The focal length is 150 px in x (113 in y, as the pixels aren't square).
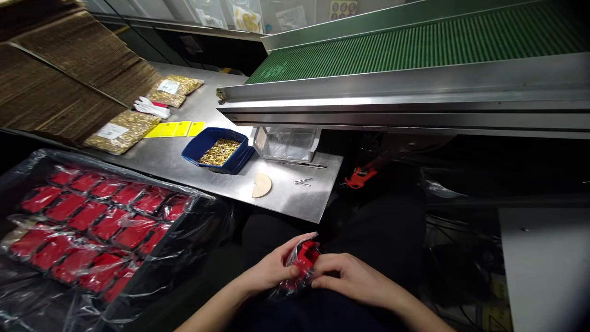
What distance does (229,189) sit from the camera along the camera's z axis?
46.0 cm

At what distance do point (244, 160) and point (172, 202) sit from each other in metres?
0.25

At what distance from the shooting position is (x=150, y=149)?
0.54 metres

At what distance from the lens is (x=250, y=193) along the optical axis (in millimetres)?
451

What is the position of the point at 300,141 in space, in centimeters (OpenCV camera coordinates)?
(-0.2, -11.4, 51.1)

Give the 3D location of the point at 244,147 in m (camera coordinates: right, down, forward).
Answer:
(-0.172, -0.075, 0.448)

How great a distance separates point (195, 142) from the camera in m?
0.45

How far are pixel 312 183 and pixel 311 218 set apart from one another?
5.09 inches

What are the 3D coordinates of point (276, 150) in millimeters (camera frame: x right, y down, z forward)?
(-80, -67, 488)

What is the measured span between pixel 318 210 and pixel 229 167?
30.6cm

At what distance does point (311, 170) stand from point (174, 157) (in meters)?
0.48

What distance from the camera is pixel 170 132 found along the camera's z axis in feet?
1.85

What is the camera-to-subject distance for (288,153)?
0.48m

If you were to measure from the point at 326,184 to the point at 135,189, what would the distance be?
1.856 feet

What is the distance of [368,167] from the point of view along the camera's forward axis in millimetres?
540

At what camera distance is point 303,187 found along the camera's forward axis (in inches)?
17.72

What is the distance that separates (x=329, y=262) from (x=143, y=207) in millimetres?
523

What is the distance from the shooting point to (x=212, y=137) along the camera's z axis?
1.580ft
